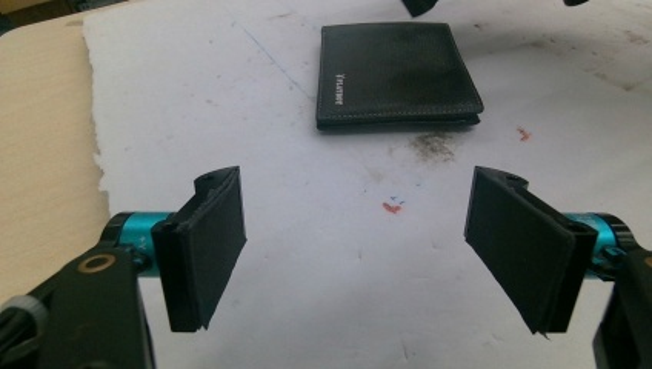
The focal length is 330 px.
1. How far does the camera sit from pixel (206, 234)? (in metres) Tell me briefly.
Somewhere near 0.078 metres.
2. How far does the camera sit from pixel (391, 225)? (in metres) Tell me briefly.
Somewhere near 0.162 metres.
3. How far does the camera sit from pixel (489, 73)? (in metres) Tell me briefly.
Somewhere near 0.239 metres.
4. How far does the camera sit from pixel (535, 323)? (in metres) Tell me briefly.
Somewhere near 0.076 metres.
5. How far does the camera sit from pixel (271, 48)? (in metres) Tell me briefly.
Somewhere near 0.278 metres.
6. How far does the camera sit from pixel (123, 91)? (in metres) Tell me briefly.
Somewhere near 0.249 metres.
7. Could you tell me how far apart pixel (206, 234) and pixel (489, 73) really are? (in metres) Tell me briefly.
Roughly 0.236 metres.
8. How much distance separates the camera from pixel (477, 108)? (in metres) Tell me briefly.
About 0.192 metres.
